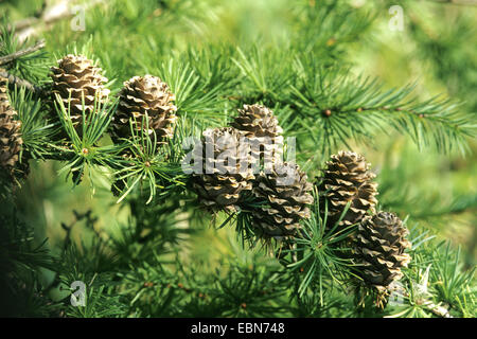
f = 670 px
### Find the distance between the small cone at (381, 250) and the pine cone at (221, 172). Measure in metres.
Approximately 0.071 meters.

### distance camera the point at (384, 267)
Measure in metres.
Looks like 0.267 meters.

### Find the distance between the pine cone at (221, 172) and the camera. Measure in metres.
Somewhere near 0.260 meters.

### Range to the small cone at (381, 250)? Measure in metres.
The small cone at (381, 250) sits about 0.266 meters away.

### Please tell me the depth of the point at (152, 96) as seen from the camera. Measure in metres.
Looks like 0.273 meters.

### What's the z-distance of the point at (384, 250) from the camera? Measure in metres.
Roughly 0.265 meters from the viewpoint.

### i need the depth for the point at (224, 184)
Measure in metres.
Maybe 0.264 meters.

